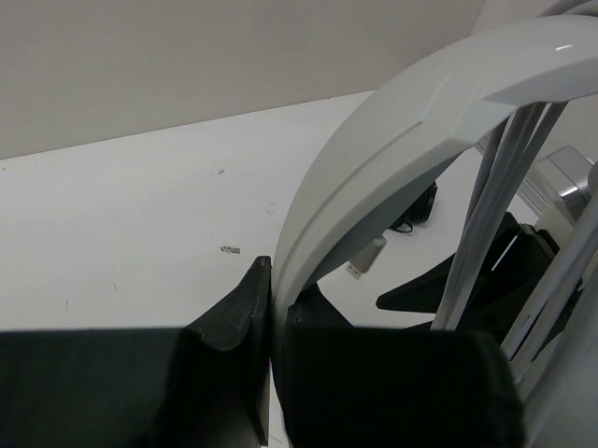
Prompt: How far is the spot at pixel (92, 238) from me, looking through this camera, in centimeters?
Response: ~56.9cm

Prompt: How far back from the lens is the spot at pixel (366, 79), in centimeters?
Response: ~82.2cm

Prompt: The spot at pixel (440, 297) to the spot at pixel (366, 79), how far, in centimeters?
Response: ~65.9cm

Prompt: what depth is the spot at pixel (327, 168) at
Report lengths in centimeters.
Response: ~9.5cm

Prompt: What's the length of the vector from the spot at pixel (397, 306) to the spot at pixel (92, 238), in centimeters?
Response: ~48.6cm

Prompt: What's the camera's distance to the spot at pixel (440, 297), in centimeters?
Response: ~29.0cm

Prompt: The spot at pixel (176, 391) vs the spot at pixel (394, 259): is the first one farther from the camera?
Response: Nope

